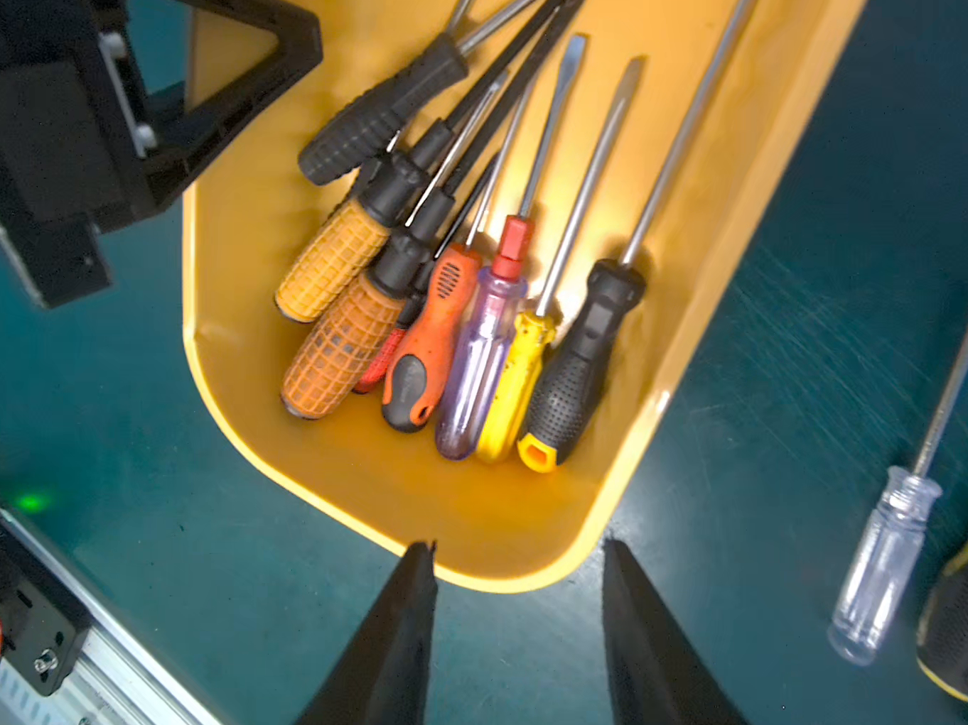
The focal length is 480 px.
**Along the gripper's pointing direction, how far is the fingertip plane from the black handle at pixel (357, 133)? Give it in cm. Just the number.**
12.5

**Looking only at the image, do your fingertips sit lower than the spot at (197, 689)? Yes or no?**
no

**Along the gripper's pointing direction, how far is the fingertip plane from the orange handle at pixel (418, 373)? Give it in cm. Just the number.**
10.4

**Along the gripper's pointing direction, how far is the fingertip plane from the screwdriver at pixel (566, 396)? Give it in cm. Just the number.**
8.9

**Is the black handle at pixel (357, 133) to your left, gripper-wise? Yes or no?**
yes

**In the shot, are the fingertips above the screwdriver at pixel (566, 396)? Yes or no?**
no

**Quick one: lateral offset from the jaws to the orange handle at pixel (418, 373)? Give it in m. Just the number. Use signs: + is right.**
-0.036

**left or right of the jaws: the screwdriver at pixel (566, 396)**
right

